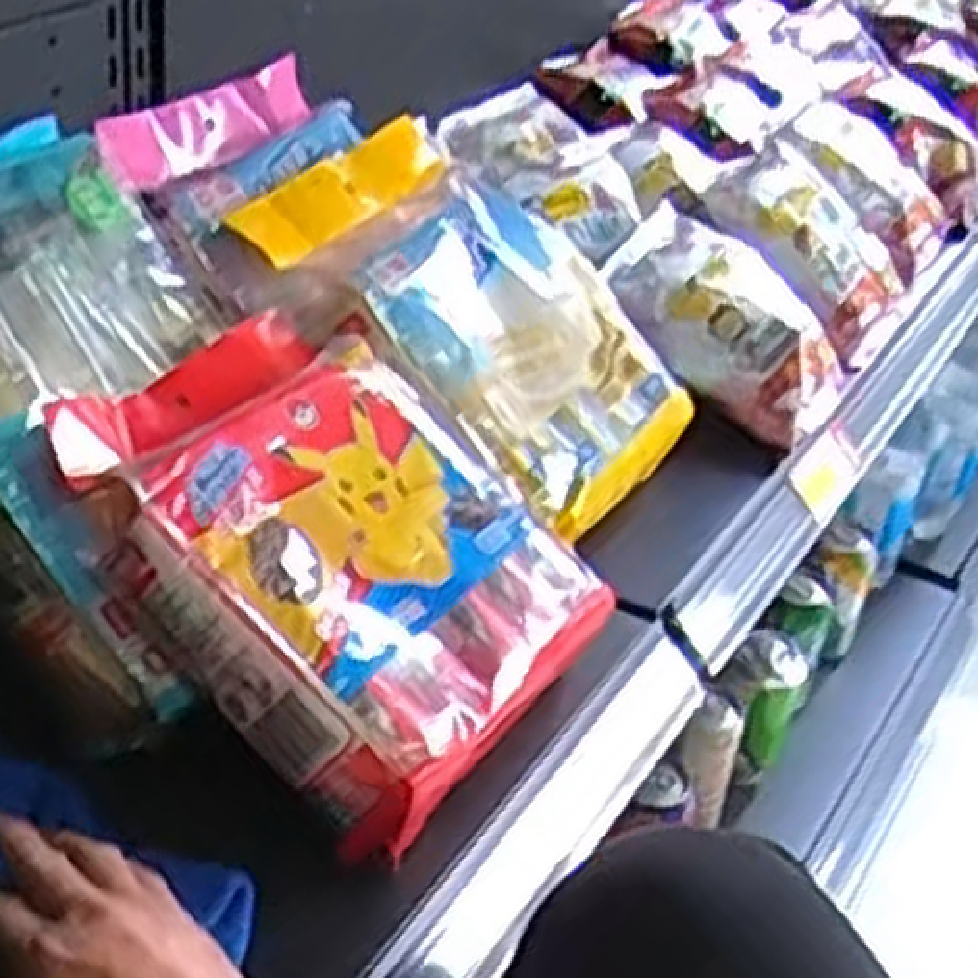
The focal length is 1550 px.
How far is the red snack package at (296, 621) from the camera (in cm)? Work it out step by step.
Edges: (60, 399), (442, 802)
Physical span ≈ 25.2 cm
Span in pixels = √((442 − 60)² + (802 − 399)²) = 555 px
Distance = focal length × physical span / span in pixels = 1550 × 25.2 / 555 = 70.4 cm
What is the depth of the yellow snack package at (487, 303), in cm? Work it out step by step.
Edges: (298, 172), (660, 464)
Physical span ≈ 25.6 cm
Span in pixels = √((660 − 298)² + (464 − 172)²) = 465 px
Distance = focal length × physical span / span in pixels = 1550 × 25.6 / 465 = 85.3 cm
